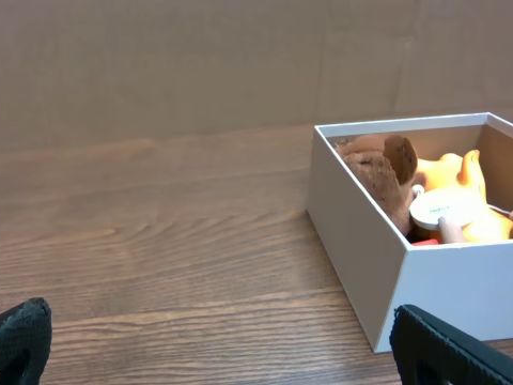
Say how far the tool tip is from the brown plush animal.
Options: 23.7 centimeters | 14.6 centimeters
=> 23.7 centimeters
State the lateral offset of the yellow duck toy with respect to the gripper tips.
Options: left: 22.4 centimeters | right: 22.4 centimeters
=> right: 22.4 centimeters
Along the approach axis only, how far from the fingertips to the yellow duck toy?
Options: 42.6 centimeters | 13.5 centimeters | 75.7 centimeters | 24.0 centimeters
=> 24.0 centimeters
